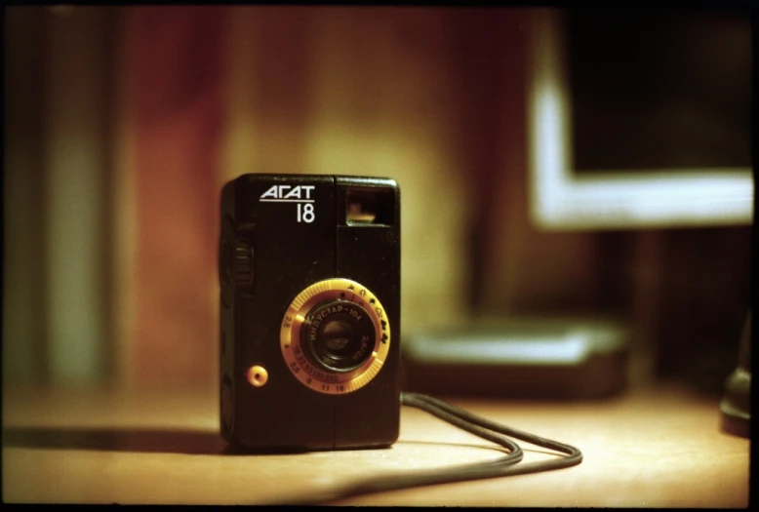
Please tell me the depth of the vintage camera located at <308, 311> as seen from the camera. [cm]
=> About 44 cm from the camera.
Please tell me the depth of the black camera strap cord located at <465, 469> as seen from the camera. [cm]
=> About 40 cm from the camera.
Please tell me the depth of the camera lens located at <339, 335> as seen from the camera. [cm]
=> About 44 cm from the camera.
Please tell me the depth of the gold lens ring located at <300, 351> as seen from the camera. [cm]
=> About 44 cm from the camera.
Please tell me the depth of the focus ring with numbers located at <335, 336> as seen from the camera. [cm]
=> About 44 cm from the camera.
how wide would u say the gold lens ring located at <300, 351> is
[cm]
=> 4 cm wide.
